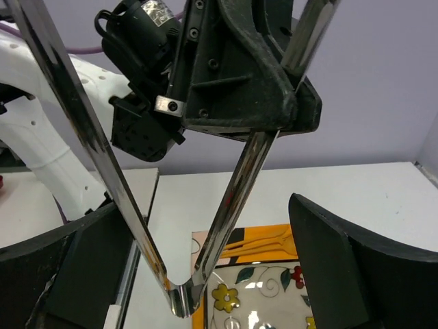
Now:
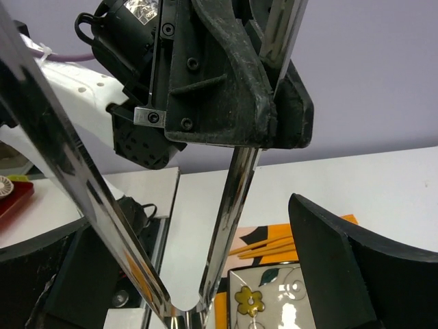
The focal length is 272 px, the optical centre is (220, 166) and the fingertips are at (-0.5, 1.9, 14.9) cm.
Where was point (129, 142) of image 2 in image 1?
[129, 134]
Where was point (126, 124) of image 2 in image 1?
[129, 116]
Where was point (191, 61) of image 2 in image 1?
[212, 62]
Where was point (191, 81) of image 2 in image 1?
[211, 78]
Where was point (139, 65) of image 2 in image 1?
[150, 62]
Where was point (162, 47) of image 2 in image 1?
[183, 48]
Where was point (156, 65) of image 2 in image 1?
[177, 62]
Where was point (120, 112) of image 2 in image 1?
[124, 105]
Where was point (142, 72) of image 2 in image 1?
[151, 69]
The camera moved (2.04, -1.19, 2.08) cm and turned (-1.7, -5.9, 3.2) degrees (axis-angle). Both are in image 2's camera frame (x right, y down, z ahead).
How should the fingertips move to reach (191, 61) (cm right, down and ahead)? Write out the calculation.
In image 1: (212, 62)
Lens distortion: small
Without the rotation = (212, 62) rotated by (1.7, 5.9, -3.2) degrees = (234, 52)
Parallax in x = 234 - 191 = 43 px
Pixels from centre = 234 - 220 = 14 px
Depth = (focal length · move right - pixels from centre · move ahead) / parallax = (272 · 2.04 - 14 · 2.08) / 43 = (554.88 - 29.12) / 43 = 525.76 / 43 = 12.2 cm
Right of the camera = (x - centre x) · depth / focal length = (191 - 220) · 12.2 / 272 = -1.3 cm
Down from the camera = (y - centre y) · depth / focal length = (61 - 166) · 12.2 / 272 = -4.7 cm
From the fingertips = (right, down, depth) - fingertips = (-1.3, -4.7, 12.2) - (-0.5, 1.9, 14.9) = (-0.8, -6.6, -2.7) cm
Between the fingers? no
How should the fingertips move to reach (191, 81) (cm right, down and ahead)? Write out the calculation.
In image 1: (211, 78)
Lens distortion: small
Without the rotation = (211, 78) rotated by (1.7, 5.9, -3.2) degrees = (234, 69)
Parallax in x = 234 - 191 = 43 px
Pixels from centre = 234 - 220 = 14 px
Depth = (focal length · move right - pixels from centre · move ahead) / parallax = (272 · 2.04 - 14 · 2.08) / 43 = (554.88 - 29.12) / 43 = 525.76 / 43 = 12.2 cm
Right of the camera = (x - centre x) · depth / focal length = (191 - 220) · 12.2 / 272 = -1.3 cm
Down from the camera = (y - centre y) · depth / focal length = (81 - 166) · 12.2 / 272 = -3.8 cm
From the fingertips = (right, down, depth) - fingertips = (-1.3, -3.8, 12.2) - (-0.5, 1.9, 14.9) = (-0.8, -5.7, -2.7) cm
Between the fingers? no
